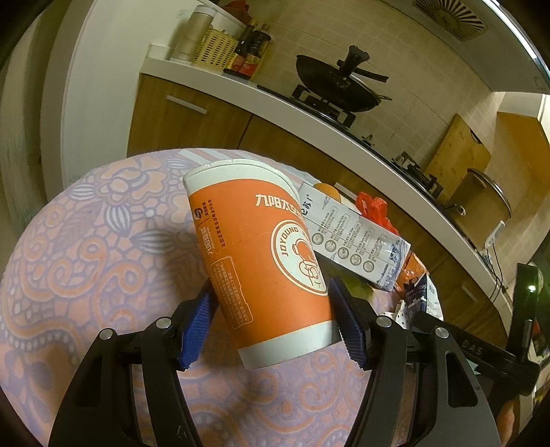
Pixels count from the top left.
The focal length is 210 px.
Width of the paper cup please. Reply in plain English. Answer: That'd be about 2 inches.
